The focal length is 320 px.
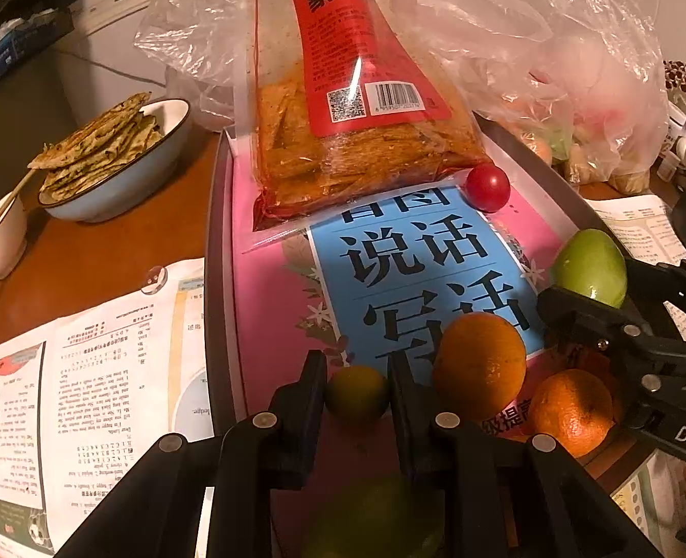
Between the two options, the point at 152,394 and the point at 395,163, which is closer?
the point at 152,394

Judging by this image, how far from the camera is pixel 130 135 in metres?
0.236

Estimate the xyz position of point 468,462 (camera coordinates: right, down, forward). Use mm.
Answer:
(29, 43, 60)

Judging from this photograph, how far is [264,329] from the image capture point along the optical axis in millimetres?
151

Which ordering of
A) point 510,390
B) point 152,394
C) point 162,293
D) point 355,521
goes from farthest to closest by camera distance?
point 162,293 > point 152,394 > point 510,390 > point 355,521

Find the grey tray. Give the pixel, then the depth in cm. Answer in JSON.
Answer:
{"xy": [212, 247], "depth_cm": 15.1}

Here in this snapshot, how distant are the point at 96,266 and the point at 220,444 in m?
0.212

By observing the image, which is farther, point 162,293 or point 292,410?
point 162,293

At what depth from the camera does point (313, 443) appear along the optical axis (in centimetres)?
8.1

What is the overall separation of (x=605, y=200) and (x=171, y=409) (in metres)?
0.383

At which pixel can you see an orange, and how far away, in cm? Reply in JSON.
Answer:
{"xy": [479, 364], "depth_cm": 9.9}

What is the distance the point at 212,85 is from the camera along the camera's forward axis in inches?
10.04

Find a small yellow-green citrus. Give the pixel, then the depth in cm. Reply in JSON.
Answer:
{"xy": [357, 393], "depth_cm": 10.6}

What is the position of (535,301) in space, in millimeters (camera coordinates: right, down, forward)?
(107, 13, 152)

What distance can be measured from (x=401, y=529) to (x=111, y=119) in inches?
13.99

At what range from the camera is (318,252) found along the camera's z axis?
179 millimetres

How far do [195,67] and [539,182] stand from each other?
326mm

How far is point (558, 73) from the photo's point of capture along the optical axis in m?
0.169

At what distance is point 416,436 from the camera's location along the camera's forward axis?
74mm

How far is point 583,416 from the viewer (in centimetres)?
8.5
